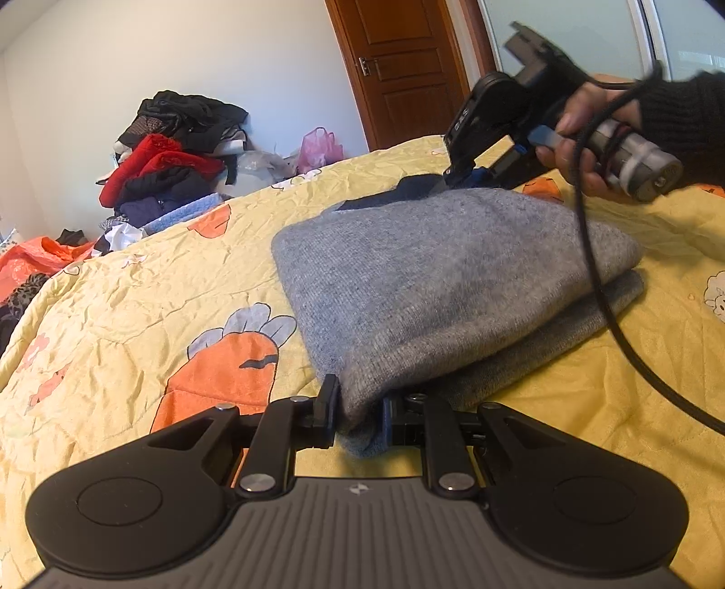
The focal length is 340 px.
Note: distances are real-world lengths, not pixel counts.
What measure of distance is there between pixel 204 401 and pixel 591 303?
235 mm

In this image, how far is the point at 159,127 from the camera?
1.407 meters

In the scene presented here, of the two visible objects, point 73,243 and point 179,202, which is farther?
point 73,243

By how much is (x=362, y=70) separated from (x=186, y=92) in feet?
3.962

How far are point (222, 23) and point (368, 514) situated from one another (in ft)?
8.540

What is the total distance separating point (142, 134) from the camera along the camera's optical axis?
4.556 feet

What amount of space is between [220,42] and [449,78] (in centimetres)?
165.4

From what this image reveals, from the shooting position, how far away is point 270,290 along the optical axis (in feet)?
0.929

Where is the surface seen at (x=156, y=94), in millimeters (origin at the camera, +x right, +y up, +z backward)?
(-1192, 1221, -1467)

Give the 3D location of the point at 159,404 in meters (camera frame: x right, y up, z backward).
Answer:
(-0.138, -0.072, -0.200)

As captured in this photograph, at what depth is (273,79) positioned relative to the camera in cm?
186.9

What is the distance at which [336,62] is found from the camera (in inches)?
74.96

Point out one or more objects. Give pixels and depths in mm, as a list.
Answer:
- yellow bedspread (136,317): 328 mm

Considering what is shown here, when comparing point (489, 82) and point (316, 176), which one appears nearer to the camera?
point (489, 82)

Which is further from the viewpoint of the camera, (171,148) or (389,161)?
(171,148)

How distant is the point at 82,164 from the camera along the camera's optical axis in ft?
5.727

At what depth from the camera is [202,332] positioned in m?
0.259

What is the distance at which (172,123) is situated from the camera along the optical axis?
1.441 metres
